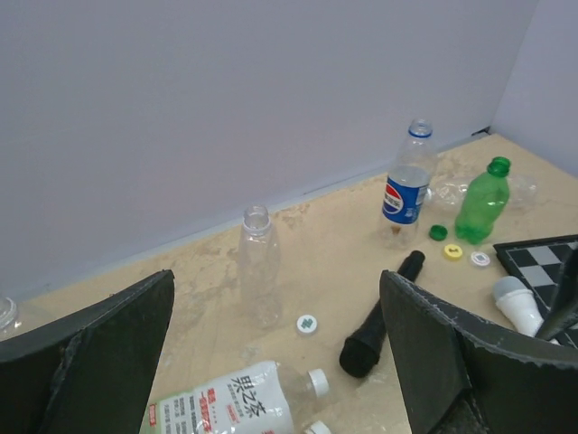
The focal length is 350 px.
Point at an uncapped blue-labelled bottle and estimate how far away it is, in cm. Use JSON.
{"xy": [406, 185], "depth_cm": 51.3}
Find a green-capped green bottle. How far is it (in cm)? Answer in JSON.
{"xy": [481, 201], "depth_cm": 54.6}
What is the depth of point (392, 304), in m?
0.130
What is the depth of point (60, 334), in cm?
8.3
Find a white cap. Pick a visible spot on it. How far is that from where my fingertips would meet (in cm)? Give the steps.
Where the fingertips would meet: at (275, 278), depth ≈ 14.8 cm
White cap: at (318, 382), depth ≈ 40.4 cm
Forward = object depth − fingertip depth = 40.4 − 14.8 = 25.6 cm
Right of the fingertips ≈ 3.5 cm
Down from the fingertips ≈ 16.3 cm
Distance = √(forward² + right² + down²) = √(25.6² + 3.5² + 16.3²) = 30.5 cm
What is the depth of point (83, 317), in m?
0.094
